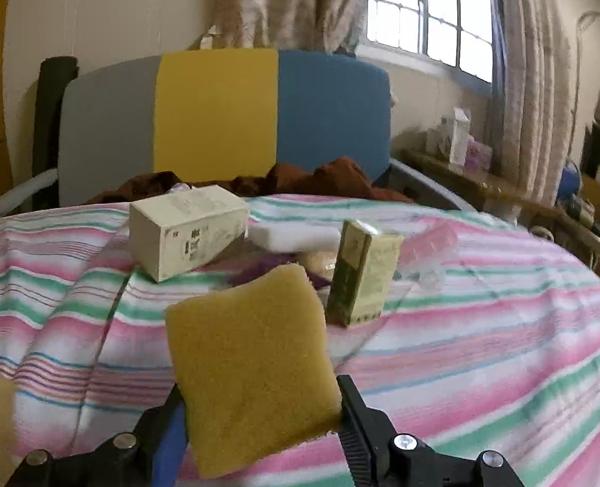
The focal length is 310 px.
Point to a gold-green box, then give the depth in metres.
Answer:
[363, 278], 0.203 metres

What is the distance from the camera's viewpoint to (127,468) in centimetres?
5.1

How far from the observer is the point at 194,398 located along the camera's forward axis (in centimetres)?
8.6

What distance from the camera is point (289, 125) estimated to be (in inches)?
35.76

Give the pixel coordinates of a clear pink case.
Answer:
(432, 245)

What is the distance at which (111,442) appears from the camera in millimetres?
58

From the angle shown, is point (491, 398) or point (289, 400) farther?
point (491, 398)

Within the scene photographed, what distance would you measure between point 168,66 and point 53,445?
1043 millimetres

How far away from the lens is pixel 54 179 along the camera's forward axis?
805 mm

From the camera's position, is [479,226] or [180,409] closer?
[180,409]

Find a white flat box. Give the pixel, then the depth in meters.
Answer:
[295, 235], 0.229 meters

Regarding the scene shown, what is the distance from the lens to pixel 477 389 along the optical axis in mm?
170

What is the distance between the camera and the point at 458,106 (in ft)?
4.12

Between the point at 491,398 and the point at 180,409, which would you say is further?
the point at 491,398

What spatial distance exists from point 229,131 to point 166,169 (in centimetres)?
22.1

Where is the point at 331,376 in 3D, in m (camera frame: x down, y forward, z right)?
(0.042, 0.093, 0.011)

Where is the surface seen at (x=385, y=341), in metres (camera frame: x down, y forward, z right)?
(0.067, 0.206, 0.061)

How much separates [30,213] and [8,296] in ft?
0.96

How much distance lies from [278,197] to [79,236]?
27.2 centimetres

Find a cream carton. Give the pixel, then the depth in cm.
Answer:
[189, 230], 23.0 cm

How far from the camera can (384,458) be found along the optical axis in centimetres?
6.2

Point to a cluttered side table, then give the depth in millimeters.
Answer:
[492,187], 853 millimeters
